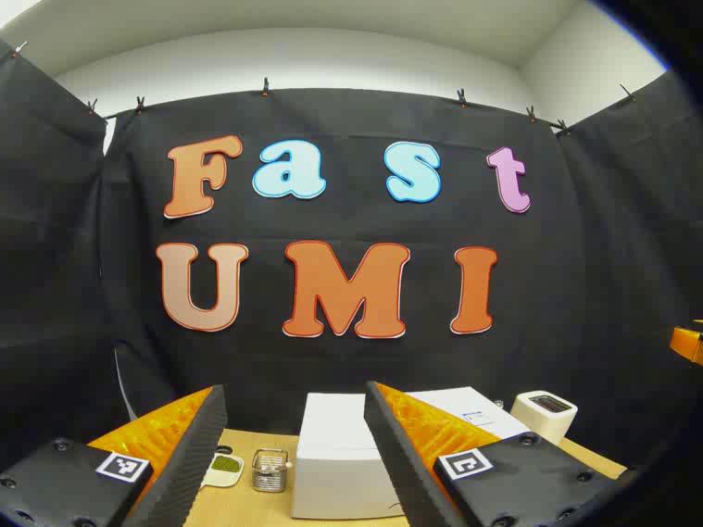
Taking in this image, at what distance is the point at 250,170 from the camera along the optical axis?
873 millimetres

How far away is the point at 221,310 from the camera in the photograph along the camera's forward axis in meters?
0.81

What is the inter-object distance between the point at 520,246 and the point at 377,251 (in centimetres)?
53.4

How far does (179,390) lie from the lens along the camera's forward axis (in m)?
0.82

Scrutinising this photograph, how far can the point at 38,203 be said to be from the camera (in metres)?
0.50

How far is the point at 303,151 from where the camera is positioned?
0.90m

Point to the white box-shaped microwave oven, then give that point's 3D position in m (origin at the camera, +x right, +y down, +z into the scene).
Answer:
[335,466], at (-0.003, 0.352, 0.356)

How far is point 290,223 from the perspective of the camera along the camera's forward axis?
0.85 m

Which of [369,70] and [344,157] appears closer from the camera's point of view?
[344,157]

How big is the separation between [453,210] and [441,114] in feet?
1.46

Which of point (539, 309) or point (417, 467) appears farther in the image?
point (539, 309)

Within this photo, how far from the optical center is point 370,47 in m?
1.03

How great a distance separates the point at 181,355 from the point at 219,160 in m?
0.75

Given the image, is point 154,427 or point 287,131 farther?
point 287,131

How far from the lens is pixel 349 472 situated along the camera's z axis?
357 millimetres

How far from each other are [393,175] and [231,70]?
33.92 inches

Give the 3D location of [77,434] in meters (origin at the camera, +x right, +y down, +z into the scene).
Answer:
(-0.807, 0.637, 0.463)

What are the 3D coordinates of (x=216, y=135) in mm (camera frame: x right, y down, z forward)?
(-460, -527, 888)
